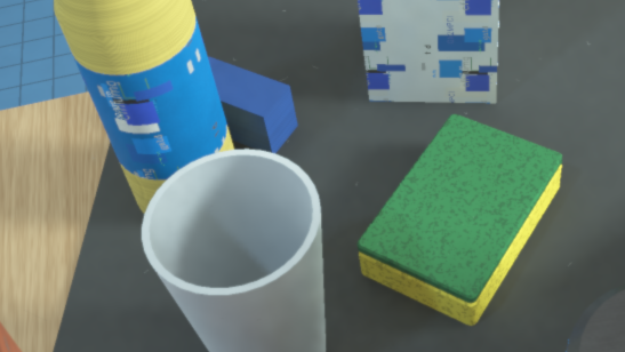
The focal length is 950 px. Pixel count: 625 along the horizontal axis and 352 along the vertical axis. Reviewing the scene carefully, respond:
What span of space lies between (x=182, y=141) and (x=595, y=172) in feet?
0.717

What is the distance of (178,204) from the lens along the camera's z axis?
15.65 inches

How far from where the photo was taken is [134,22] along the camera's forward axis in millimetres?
408

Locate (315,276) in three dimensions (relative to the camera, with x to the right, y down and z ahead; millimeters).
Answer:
(1, 40, 383)

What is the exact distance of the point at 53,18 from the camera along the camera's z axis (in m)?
1.749

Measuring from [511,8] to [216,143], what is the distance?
0.729 ft

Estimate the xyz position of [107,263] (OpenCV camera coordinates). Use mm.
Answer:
(-108, 46, 505)

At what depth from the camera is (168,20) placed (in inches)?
16.42

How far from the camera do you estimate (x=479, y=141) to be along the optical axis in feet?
1.610

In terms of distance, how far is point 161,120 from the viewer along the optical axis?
0.452 metres

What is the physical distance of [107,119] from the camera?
459 mm

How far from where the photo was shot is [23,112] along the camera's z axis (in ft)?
1.938

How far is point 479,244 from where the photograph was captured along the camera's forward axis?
1.477 feet

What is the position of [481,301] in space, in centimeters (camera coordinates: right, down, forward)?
(8.0, 5.9, 44.5)
